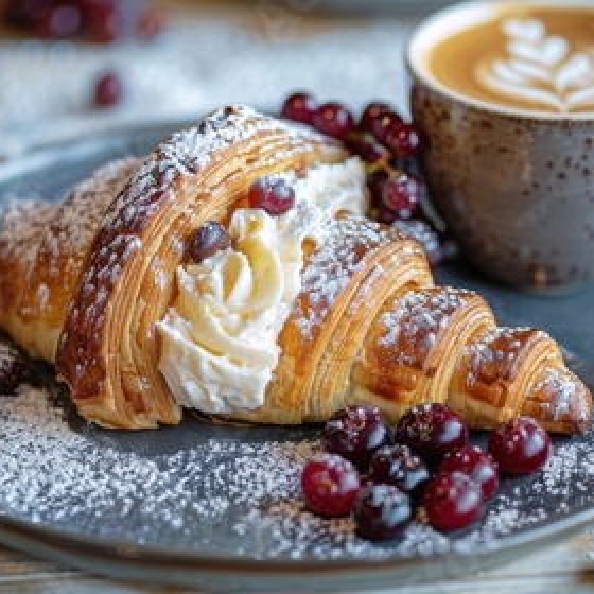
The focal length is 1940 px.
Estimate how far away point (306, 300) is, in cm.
48.4
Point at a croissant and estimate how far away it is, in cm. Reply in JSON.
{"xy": [251, 298], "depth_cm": 48.4}
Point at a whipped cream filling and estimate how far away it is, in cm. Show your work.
Position in the image: (249, 293)
Opposite edges: (179, 402), (353, 158)
Size in the image = sqrt((353 - 179)^2 + (402 - 158)^2) = 300 px
Physical size ≈ 7.5 cm
Depth = focal length * physical size / size in the image = 1940 * 7.5 / 300 = 48.5 cm
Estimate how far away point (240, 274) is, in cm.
48.3
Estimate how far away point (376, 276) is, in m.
0.487
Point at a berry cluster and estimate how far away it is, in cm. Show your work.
Position in the image: (412, 467)
Opposite edges: (300, 480), (548, 452)
Size in the image = sqrt((548 - 300)^2 + (480 - 452)^2) = 250 px
Physical size ≈ 5.9 cm
Depth = focal length * physical size / size in the image = 1940 * 5.9 / 250 = 45.8 cm
